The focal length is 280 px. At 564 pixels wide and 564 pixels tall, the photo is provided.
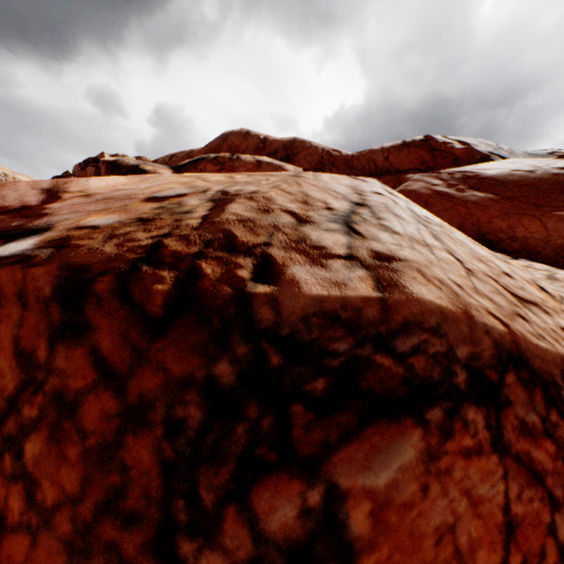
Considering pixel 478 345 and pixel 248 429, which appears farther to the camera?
pixel 478 345

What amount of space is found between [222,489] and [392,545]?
4.49 feet

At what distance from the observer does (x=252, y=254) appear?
273 centimetres

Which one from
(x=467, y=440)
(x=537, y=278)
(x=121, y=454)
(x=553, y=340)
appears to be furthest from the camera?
(x=537, y=278)

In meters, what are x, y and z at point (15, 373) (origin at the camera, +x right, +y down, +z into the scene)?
(-2.21, 0.76, 2.34)

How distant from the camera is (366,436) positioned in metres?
2.22

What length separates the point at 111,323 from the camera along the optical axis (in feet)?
6.66

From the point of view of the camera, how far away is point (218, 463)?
1.94m

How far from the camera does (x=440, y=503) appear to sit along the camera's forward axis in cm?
232

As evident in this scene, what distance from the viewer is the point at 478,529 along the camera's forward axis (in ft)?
7.89

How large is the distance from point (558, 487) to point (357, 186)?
14.9 ft

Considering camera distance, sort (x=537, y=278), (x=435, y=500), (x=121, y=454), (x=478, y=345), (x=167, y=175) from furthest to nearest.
(x=537, y=278)
(x=167, y=175)
(x=478, y=345)
(x=435, y=500)
(x=121, y=454)

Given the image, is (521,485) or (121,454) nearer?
(121,454)

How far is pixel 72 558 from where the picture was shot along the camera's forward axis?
1.83 metres

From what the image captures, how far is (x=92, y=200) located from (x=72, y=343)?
2782 mm

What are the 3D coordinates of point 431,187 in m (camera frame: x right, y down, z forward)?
(6.39, -4.05, 12.05)

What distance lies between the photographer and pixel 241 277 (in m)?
2.42

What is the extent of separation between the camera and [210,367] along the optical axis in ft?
6.84

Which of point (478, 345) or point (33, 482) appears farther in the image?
point (478, 345)

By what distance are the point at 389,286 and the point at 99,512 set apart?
2813 mm

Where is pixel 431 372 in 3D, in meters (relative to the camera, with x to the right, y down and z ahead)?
(1.35, 0.82, 2.55)

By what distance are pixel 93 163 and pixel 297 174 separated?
7993cm

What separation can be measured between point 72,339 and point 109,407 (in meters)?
0.60
